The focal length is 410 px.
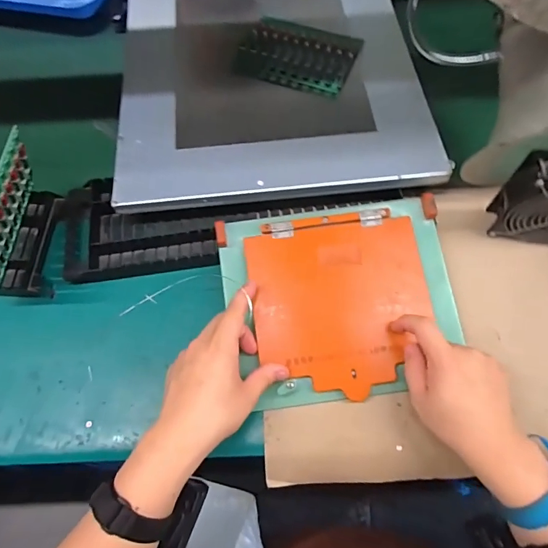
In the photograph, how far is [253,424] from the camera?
17.77 inches

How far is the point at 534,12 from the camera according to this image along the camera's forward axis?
334mm

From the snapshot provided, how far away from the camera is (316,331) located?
46.2cm

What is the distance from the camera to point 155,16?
649 millimetres

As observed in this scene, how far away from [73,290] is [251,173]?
0.271m

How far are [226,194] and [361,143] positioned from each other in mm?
189

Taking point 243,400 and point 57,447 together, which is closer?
point 243,400

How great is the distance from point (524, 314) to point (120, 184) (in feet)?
1.681

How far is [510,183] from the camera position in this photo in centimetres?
48.5

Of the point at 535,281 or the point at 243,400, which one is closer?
the point at 243,400

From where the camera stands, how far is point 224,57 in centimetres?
60.5

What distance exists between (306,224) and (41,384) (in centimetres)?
35.9

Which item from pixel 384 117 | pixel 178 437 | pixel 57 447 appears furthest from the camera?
pixel 384 117

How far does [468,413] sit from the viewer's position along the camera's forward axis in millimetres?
378

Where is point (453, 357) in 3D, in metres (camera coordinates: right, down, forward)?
(0.164, 0.076, 0.384)

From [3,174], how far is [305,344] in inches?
14.71

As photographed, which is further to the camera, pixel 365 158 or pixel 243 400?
pixel 365 158

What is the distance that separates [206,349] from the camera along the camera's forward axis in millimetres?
396

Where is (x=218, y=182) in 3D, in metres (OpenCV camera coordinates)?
(-0.070, -0.114, 0.519)

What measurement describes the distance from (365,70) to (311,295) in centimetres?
34.0

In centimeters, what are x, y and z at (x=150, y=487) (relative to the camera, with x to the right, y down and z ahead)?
(-10.6, 18.4, 35.3)

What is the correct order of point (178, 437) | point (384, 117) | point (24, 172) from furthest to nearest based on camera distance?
point (384, 117)
point (24, 172)
point (178, 437)

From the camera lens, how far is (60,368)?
1.563ft
